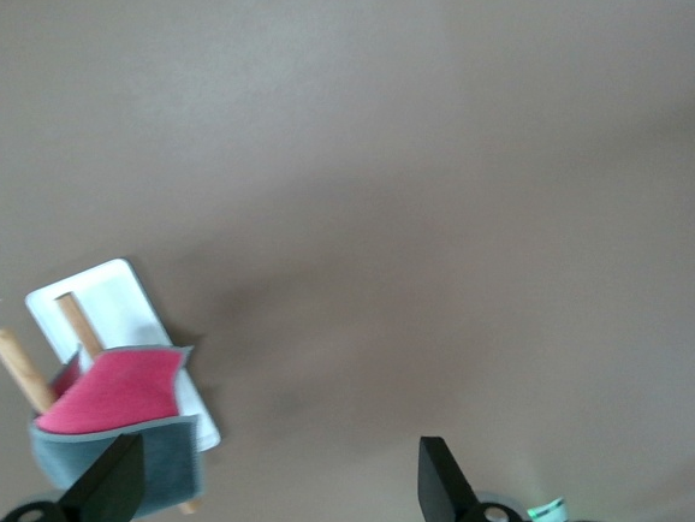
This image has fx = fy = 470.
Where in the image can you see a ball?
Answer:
can't see any ball
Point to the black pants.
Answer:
black pants not found
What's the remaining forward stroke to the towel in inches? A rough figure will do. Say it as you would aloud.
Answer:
eight inches
